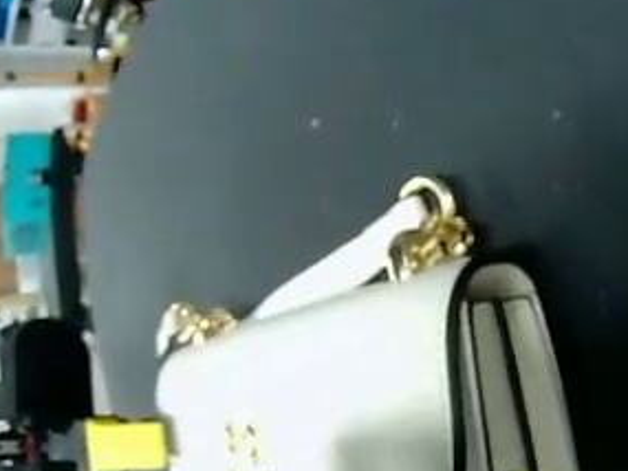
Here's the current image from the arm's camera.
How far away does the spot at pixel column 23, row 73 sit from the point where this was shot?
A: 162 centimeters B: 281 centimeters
B
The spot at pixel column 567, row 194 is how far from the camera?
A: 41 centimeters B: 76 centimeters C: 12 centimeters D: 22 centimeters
C
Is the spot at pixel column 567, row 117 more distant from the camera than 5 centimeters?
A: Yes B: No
A
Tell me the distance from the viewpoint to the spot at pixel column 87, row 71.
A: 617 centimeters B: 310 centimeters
B
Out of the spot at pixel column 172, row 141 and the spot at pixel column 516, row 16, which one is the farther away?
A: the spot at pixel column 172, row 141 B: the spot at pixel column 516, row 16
A
